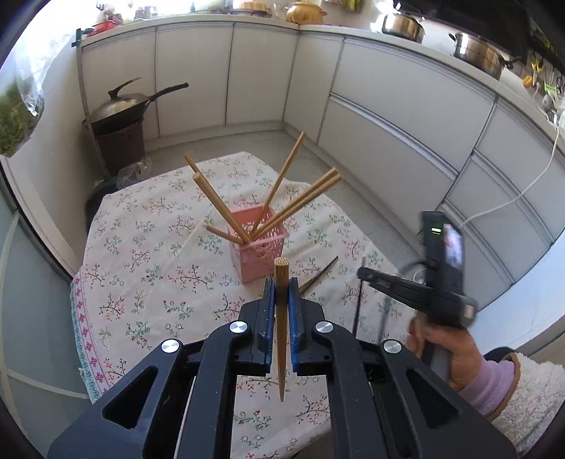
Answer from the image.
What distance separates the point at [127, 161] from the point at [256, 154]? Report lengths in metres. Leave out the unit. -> 0.689
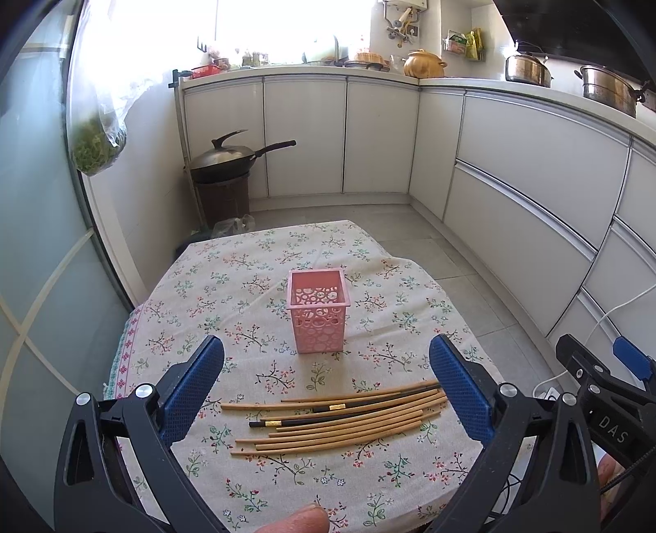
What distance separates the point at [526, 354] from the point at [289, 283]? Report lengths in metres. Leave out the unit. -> 0.796
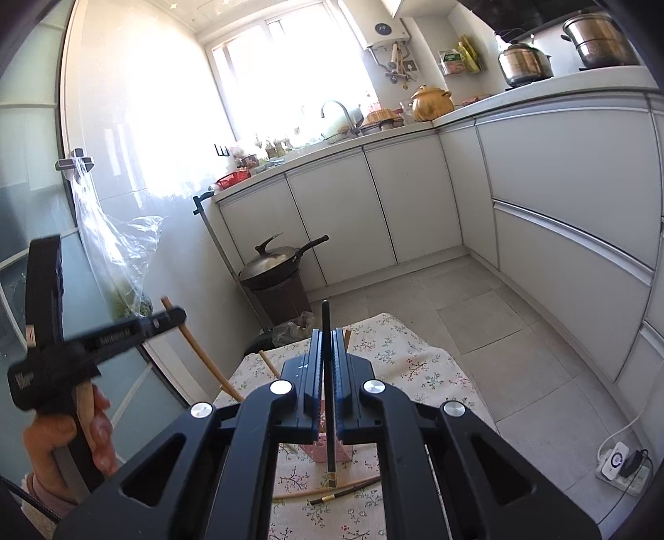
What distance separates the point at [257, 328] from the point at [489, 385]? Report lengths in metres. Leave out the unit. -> 1.111
